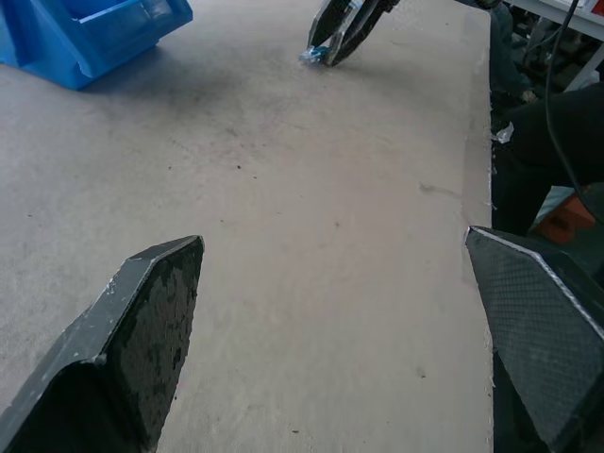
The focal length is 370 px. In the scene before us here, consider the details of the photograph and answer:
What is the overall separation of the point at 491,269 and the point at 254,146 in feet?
0.615

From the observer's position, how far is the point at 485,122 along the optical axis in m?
0.350

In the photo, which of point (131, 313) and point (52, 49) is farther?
point (52, 49)

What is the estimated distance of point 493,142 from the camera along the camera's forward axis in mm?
345

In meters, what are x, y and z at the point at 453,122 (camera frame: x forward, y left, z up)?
(0.335, -0.136, 0.095)

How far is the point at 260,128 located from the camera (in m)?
0.264

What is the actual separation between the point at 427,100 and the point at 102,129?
281 mm

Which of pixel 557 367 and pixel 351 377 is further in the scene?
pixel 351 377

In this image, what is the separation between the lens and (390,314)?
179 mm

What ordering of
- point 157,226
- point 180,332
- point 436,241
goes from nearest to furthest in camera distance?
point 180,332, point 157,226, point 436,241

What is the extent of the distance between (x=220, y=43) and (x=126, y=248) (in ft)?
0.821

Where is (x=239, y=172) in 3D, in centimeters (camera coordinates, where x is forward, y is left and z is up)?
(22.8, 3.8, 3.4)

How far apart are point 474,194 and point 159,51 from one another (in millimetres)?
276

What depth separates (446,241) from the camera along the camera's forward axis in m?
0.223

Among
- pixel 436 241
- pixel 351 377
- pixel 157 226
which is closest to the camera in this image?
pixel 351 377

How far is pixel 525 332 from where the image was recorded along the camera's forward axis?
0.247ft

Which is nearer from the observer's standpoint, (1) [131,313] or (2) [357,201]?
(1) [131,313]

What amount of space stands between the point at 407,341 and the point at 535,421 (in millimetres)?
101

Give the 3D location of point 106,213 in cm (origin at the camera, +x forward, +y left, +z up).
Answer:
(18.6, 9.8, 0.7)

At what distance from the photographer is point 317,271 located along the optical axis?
18.8 cm

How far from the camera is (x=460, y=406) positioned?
0.154 m

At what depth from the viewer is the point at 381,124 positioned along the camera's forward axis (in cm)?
30.5

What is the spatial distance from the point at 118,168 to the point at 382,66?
293 mm
